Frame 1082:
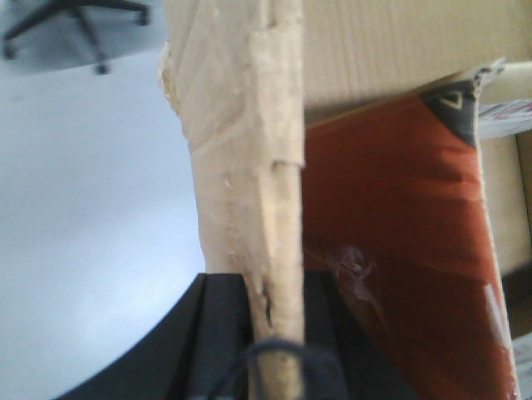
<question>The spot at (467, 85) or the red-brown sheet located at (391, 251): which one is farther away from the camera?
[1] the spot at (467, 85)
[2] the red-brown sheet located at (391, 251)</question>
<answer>[2] the red-brown sheet located at (391, 251)</answer>
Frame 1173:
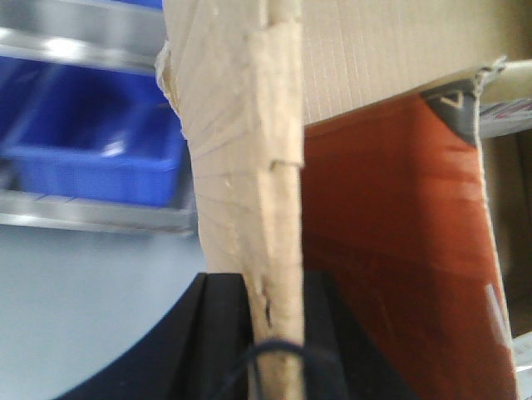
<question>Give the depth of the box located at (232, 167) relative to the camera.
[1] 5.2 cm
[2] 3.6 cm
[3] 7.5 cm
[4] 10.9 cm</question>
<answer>[4] 10.9 cm</answer>
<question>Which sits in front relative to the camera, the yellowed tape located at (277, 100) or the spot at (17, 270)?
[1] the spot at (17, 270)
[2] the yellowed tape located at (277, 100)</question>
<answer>[2] the yellowed tape located at (277, 100)</answer>
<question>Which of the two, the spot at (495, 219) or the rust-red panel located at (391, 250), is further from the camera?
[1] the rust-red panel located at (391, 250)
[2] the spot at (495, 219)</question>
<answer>[2] the spot at (495, 219)</answer>
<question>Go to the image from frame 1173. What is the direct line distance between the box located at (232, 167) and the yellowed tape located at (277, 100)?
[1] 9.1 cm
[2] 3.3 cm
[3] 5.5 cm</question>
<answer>[2] 3.3 cm</answer>
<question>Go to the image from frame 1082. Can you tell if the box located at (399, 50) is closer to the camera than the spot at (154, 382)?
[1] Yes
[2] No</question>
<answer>[2] No</answer>
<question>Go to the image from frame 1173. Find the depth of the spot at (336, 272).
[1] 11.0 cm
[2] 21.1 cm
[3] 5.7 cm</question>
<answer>[2] 21.1 cm</answer>
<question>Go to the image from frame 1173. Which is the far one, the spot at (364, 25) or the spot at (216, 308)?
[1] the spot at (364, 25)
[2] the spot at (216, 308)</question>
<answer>[1] the spot at (364, 25)</answer>
